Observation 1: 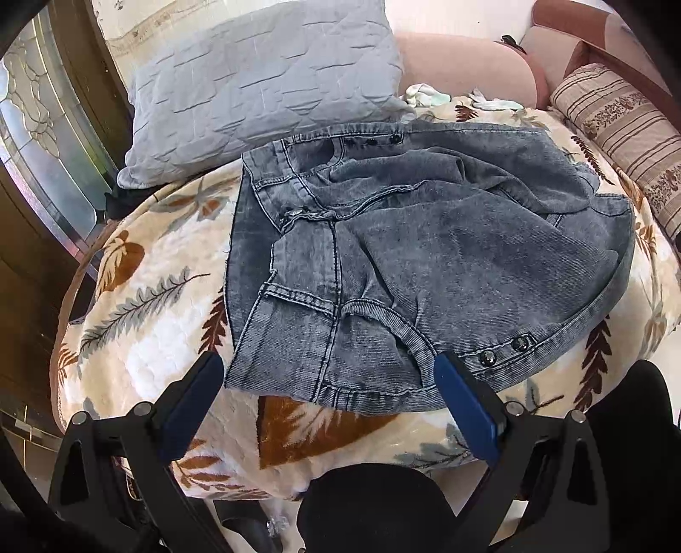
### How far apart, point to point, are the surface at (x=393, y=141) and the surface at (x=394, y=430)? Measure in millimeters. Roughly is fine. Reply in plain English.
The surface at (x=393, y=141) and the surface at (x=394, y=430) are 325mm apart.

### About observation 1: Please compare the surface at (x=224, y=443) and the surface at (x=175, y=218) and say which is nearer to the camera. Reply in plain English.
Looking at the surface at (x=224, y=443) and the surface at (x=175, y=218), what sits nearer the lens is the surface at (x=224, y=443).

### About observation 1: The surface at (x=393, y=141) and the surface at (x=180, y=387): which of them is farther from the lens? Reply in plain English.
Of the surface at (x=393, y=141) and the surface at (x=180, y=387), the more remote from the camera is the surface at (x=393, y=141).

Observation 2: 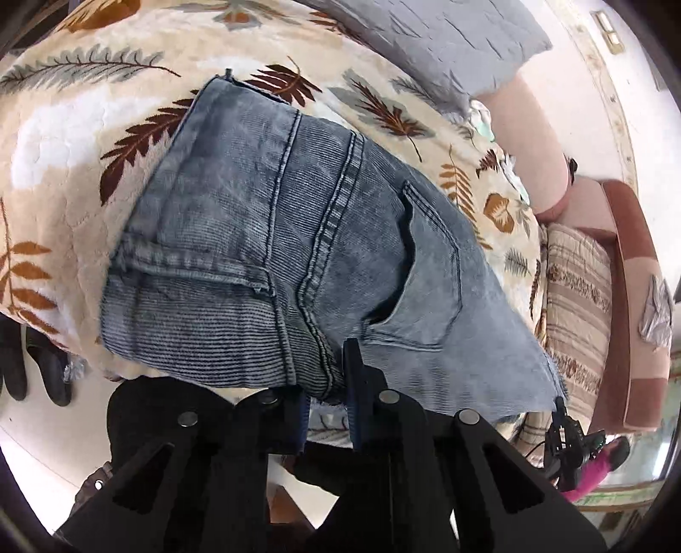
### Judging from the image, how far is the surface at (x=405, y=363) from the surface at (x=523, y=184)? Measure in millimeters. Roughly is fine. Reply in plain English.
The 3D distance between the surface at (x=405, y=363) and the surface at (x=523, y=184) comes to 755mm.

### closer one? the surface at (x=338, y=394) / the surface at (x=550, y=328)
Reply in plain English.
Out of the surface at (x=338, y=394) and the surface at (x=550, y=328), closest to the camera is the surface at (x=338, y=394).

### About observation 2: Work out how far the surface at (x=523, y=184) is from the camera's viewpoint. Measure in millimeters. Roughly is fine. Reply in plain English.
Looking through the camera, the surface at (x=523, y=184) is about 598mm away.

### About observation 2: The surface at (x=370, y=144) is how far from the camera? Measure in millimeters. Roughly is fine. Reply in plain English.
Measured from the camera, the surface at (x=370, y=144) is 195mm away.

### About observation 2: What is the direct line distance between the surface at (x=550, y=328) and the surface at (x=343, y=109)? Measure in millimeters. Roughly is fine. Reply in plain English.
Straight-line distance, the surface at (x=550, y=328) to the surface at (x=343, y=109): 694mm.

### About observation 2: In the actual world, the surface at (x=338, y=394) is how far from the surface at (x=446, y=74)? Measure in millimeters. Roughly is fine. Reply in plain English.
The actual distance between the surface at (x=338, y=394) and the surface at (x=446, y=74) is close to 458mm.

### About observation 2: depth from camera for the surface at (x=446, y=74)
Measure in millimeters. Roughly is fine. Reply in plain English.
Looking through the camera, the surface at (x=446, y=74) is about 291mm away.

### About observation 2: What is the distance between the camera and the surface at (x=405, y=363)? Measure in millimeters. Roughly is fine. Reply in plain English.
The surface at (x=405, y=363) lies at roughly 202mm from the camera.

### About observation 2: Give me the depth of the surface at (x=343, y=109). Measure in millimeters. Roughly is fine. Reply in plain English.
From the lens, the surface at (x=343, y=109) is about 236mm away.

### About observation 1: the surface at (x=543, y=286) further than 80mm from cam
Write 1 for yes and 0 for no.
1

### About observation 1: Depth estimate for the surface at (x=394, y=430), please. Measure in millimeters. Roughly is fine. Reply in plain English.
Measured from the camera, the surface at (x=394, y=430) is 170mm away.

